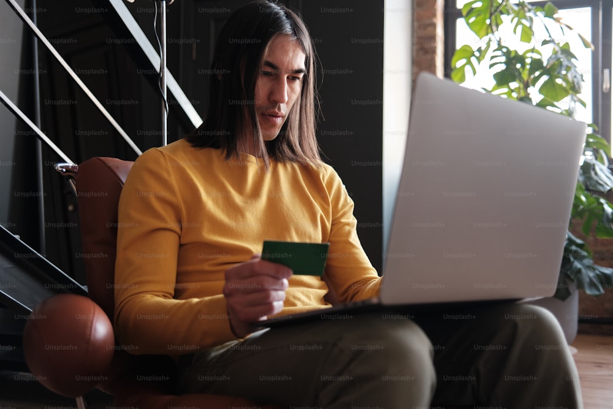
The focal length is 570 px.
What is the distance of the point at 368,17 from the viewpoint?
8.91 ft

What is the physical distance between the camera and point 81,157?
2934mm

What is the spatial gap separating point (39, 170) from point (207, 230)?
1.94 meters

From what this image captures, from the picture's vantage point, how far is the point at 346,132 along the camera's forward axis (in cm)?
276

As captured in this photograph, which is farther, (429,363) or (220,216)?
(220,216)

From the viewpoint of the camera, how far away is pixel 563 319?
7.97 feet

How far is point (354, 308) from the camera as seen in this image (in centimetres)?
74

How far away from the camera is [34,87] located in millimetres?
2693

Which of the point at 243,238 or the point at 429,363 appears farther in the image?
the point at 243,238

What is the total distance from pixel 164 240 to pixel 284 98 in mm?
427

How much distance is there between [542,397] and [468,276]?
10.3 inches

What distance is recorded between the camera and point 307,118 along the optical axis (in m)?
1.43

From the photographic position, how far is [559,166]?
858mm

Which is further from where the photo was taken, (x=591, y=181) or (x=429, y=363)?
(x=591, y=181)

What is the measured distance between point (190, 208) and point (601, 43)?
3073mm

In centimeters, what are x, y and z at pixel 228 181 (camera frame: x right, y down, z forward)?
(-16, -5, 118)

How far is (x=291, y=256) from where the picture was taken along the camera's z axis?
71 cm

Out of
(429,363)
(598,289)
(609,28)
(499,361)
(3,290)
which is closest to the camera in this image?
(429,363)

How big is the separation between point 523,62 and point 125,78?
77.1 inches

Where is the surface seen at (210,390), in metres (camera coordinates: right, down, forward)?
(-0.15, 0.30, 0.91)

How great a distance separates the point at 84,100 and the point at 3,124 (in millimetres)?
453

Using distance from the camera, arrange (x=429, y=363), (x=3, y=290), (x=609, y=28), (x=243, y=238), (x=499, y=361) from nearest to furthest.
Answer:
(x=429, y=363) < (x=499, y=361) < (x=243, y=238) < (x=3, y=290) < (x=609, y=28)

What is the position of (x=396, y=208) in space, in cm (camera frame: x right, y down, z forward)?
(11, 0, 70)
